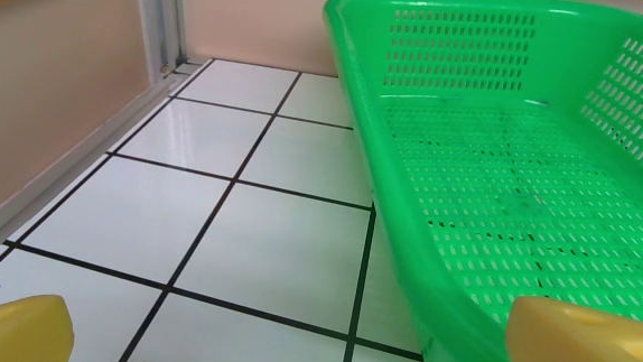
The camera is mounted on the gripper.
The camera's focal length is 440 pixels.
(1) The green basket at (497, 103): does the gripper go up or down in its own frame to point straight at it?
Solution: The gripper should go down.
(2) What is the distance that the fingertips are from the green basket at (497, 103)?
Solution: My estimate: 15 in.
